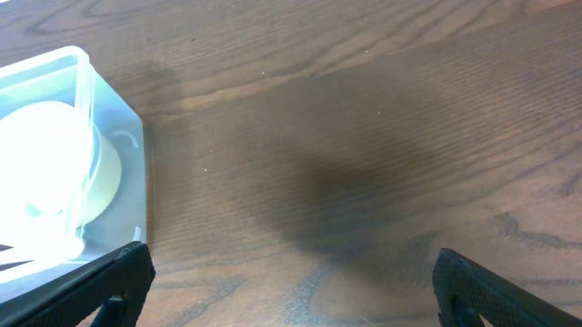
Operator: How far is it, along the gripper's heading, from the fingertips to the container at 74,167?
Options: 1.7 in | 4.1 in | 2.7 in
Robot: 4.1 in
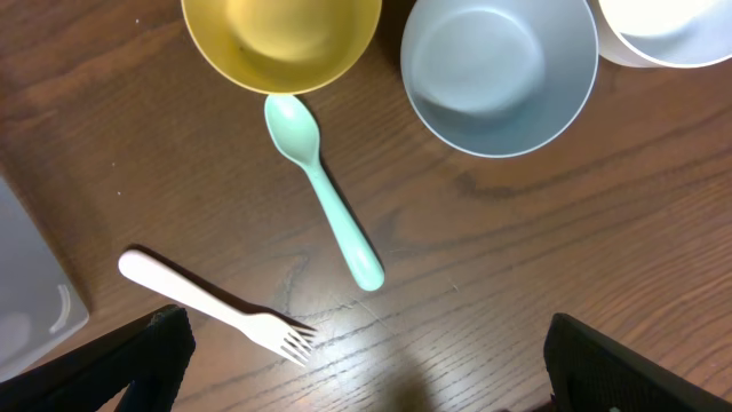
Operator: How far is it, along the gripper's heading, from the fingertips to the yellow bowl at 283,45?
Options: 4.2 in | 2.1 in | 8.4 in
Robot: 8.4 in
